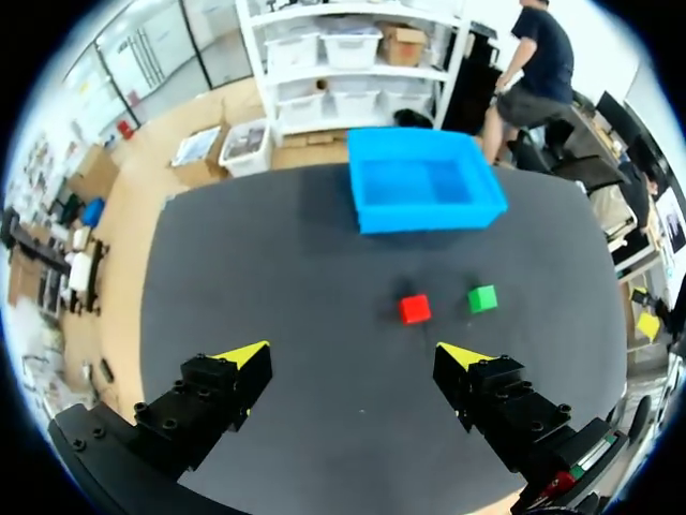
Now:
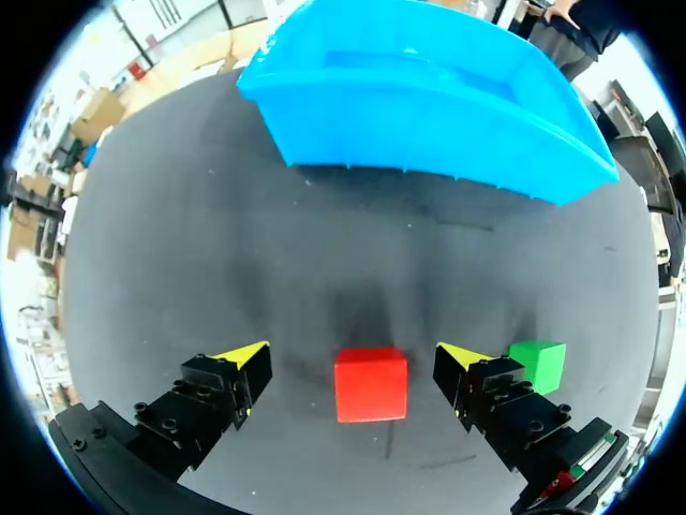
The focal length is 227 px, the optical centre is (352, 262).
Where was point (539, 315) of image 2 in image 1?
[481, 280]
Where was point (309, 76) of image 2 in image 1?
[383, 208]
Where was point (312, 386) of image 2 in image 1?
[391, 321]
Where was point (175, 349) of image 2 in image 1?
[317, 324]
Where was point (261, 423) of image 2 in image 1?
[370, 348]
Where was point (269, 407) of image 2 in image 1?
[373, 337]
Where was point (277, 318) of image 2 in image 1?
[372, 295]
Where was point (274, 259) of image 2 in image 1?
[367, 273]
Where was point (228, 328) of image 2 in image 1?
[351, 305]
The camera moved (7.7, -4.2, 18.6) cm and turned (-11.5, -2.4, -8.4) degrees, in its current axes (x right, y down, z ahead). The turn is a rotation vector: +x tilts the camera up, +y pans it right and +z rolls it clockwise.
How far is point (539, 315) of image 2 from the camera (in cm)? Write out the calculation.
Same point in image 1: (481, 280)
Lens distortion: too large to triangulate
Depth ≈ 11.5 cm
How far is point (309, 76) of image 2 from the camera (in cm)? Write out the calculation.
Same point in image 1: (383, 208)
Lens distortion: too large to triangulate
Depth ≈ 6.1 cm
